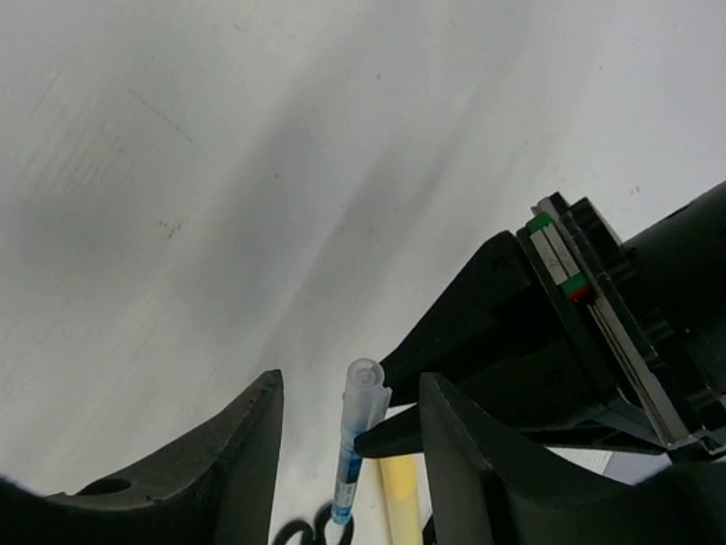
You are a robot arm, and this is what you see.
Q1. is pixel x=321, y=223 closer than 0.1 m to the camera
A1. No.

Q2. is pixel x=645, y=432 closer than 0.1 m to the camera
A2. No.

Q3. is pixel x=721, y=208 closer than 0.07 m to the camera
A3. No.

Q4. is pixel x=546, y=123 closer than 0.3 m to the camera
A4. No.

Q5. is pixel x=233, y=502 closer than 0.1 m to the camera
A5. Yes.

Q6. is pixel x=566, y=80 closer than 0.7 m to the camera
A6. Yes.

